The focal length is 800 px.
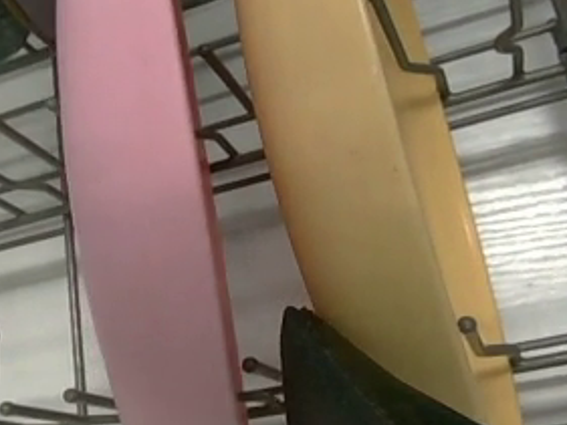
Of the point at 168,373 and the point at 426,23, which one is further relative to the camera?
the point at 426,23

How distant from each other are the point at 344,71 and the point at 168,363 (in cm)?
6.0

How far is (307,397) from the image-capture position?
0.124 m

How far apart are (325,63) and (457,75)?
23.2 cm

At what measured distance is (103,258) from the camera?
14.2cm

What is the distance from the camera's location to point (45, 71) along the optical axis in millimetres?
415

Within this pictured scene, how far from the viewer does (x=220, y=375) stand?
5.54 inches

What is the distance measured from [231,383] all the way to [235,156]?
223mm

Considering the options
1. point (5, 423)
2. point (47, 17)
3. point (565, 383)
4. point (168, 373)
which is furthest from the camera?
point (5, 423)

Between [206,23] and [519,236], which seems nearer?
[519,236]

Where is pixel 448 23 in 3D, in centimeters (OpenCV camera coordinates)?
(7.0, -8.2, 35.9)

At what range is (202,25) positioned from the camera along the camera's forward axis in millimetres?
389

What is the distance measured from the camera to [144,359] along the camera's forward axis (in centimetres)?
14.5

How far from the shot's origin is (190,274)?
0.449 feet

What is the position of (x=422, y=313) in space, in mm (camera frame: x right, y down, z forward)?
(23, 17, 136)

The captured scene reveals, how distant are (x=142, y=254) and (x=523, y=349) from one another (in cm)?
18.1

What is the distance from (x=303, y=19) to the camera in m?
0.135
